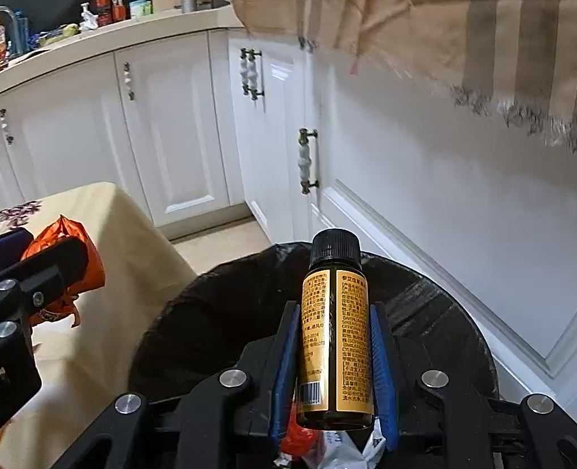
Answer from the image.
Seen from the camera, the bin at [200, 315] lies at a depth of 31.1 cm.
The small brown bottle at [335, 343] appears at a camera distance of 10.0 cm.
The range from the camera to the point at [259, 202] is 107.1 cm.
The nearer to the camera, of the point at [185, 361] and the orange bag at [94, 268], is the orange bag at [94, 268].
Between the bin at [200, 315] and the point at [517, 199], the distance is 29.3 cm.
The small brown bottle at [335, 343] and the orange bag at [94, 268] are 10.9 cm apart.
From the viewpoint, the point at [517, 199] is farther than the point at [252, 379] by approximately 15.0 cm.
From the viewpoint of this photo, the point at [447, 114] is 27.7 cm away.
